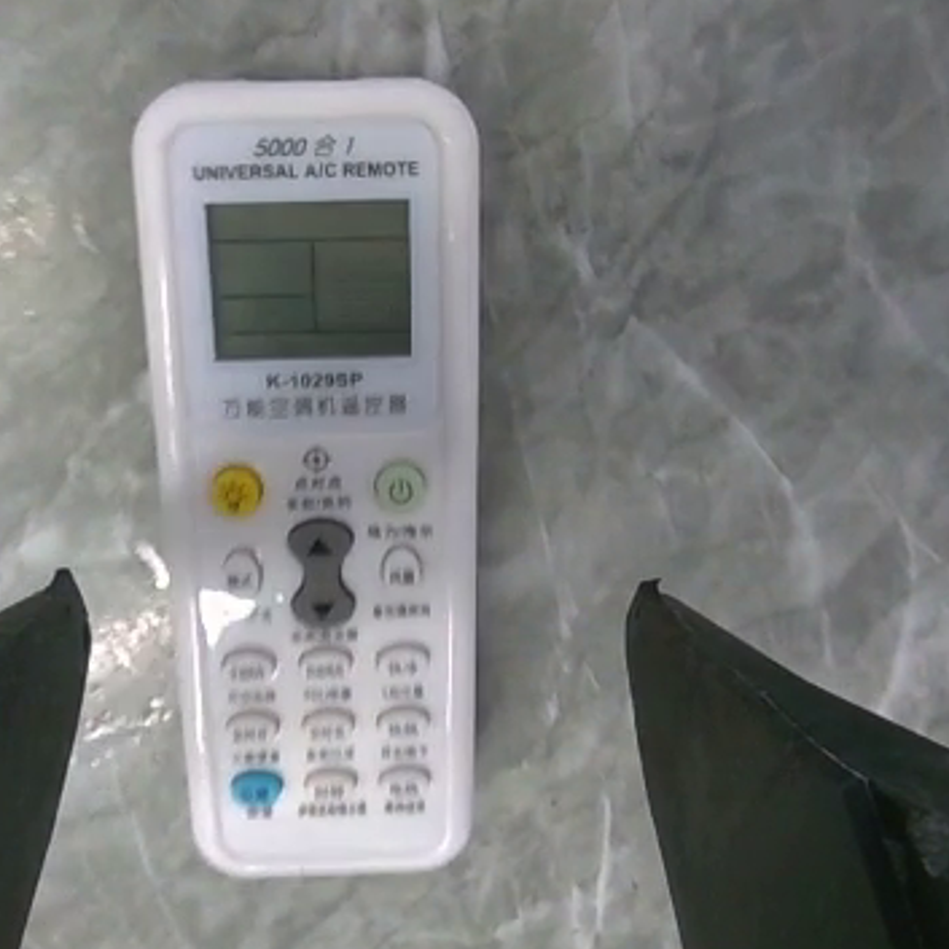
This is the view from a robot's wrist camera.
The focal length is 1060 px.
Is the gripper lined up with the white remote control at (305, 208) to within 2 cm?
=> Nope.
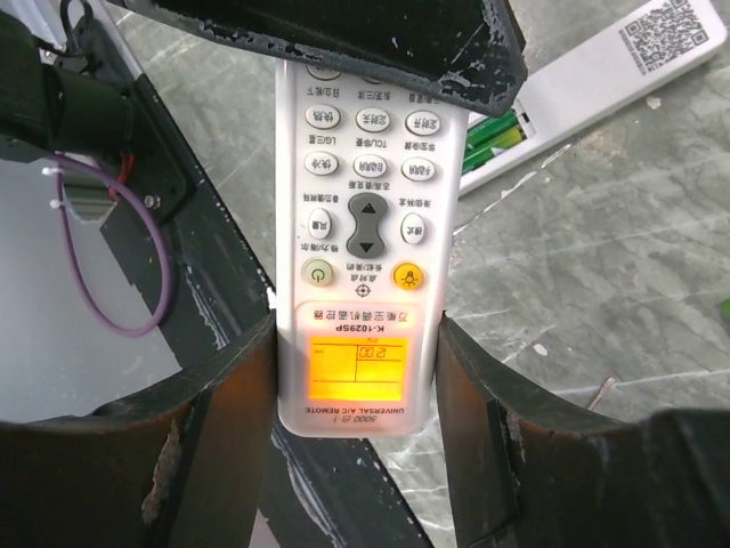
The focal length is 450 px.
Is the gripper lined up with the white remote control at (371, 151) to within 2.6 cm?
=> Nope.
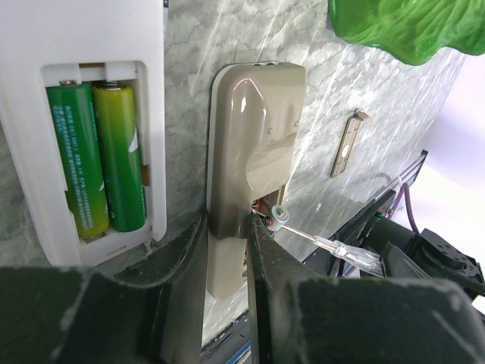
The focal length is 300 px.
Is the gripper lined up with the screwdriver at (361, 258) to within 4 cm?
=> Nope.
